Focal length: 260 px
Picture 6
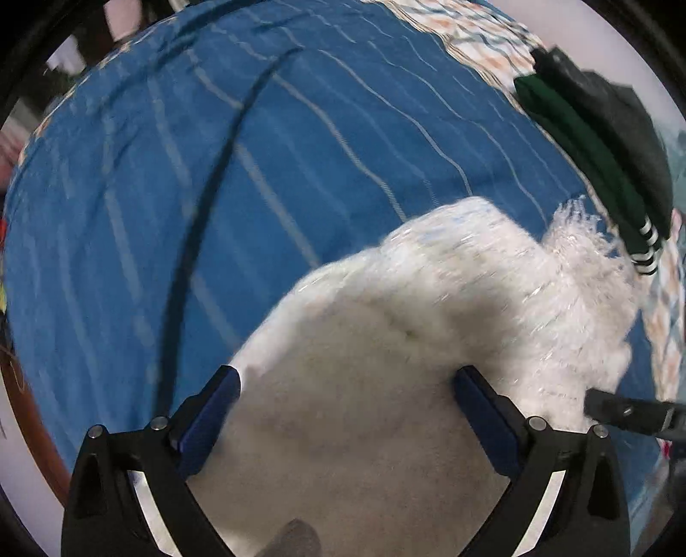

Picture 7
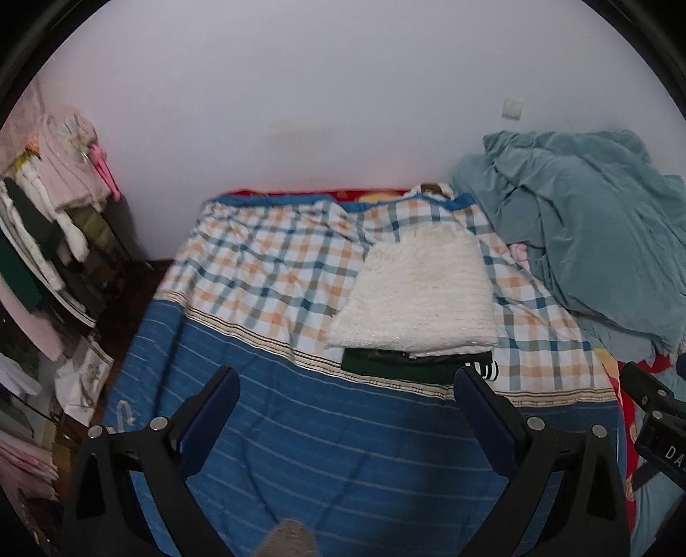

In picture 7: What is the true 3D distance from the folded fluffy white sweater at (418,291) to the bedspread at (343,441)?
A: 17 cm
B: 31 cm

B: 31 cm

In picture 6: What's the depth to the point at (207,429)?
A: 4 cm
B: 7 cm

B: 7 cm

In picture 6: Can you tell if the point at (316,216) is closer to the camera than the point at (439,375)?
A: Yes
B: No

B: No

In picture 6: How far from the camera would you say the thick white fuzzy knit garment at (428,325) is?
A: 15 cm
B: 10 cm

B: 10 cm

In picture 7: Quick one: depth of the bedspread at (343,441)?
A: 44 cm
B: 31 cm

A: 44 cm

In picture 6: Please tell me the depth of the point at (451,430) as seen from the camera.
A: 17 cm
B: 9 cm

B: 9 cm

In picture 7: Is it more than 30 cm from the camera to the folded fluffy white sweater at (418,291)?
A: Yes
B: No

A: Yes

